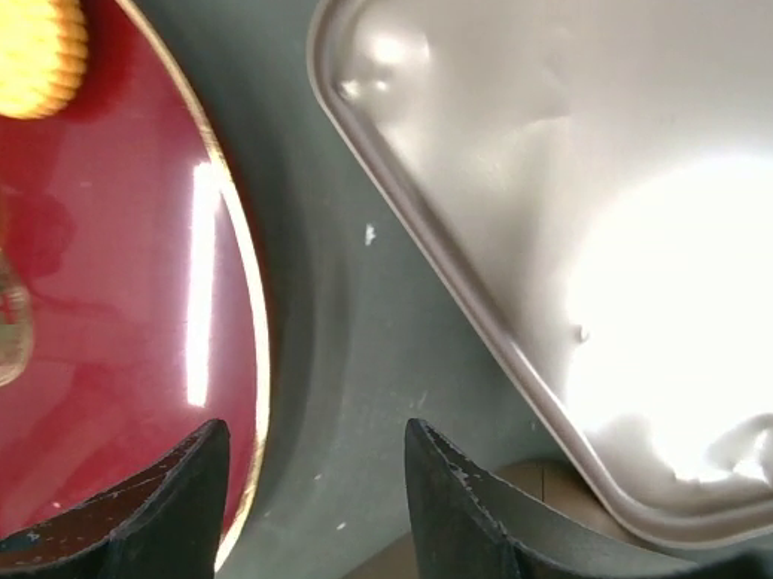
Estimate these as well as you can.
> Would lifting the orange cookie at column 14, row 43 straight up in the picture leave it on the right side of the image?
no
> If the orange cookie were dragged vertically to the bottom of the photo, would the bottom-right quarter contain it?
no
